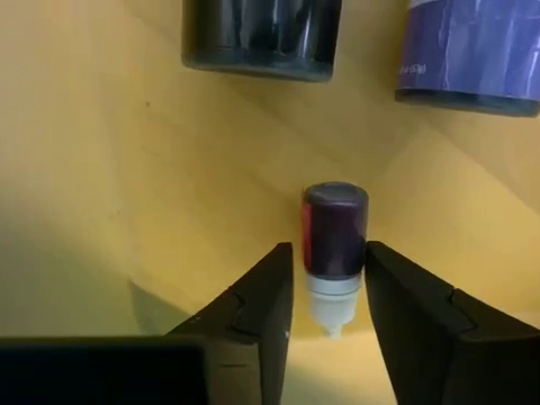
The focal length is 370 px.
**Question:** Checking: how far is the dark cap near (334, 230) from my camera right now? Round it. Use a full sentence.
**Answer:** From the viewpoint of this photo, the dark cap near (334, 230) is 10 centimetres away.

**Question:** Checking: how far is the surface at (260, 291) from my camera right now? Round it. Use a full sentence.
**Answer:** From the viewpoint of this photo, the surface at (260, 291) is 7 centimetres away.

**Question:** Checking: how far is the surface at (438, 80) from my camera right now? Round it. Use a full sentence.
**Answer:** From the viewpoint of this photo, the surface at (438, 80) is 8 centimetres away.

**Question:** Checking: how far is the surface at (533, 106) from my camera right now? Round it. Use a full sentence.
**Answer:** From the viewpoint of this photo, the surface at (533, 106) is 8 centimetres away.

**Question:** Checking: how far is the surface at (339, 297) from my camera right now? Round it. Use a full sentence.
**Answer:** From the viewpoint of this photo, the surface at (339, 297) is 10 centimetres away.

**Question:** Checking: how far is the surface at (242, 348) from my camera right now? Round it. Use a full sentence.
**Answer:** From the viewpoint of this photo, the surface at (242, 348) is 5 centimetres away.

